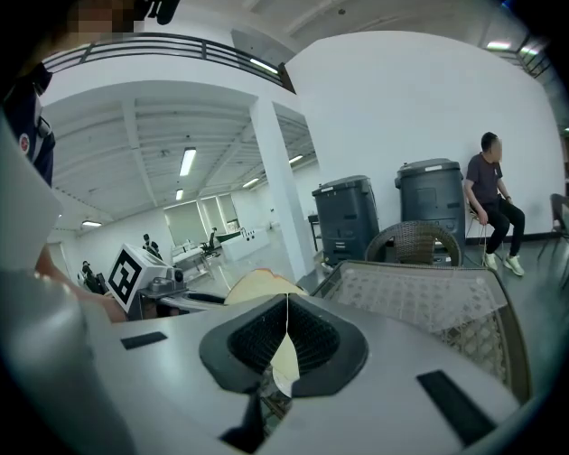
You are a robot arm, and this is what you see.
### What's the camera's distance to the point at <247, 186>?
507.4 cm.

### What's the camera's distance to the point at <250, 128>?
221.0 cm.

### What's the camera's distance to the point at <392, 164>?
140.4 cm.

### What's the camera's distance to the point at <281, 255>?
346.9 cm.

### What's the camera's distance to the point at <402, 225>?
75.0 cm.

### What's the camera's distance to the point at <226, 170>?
404.6 cm.

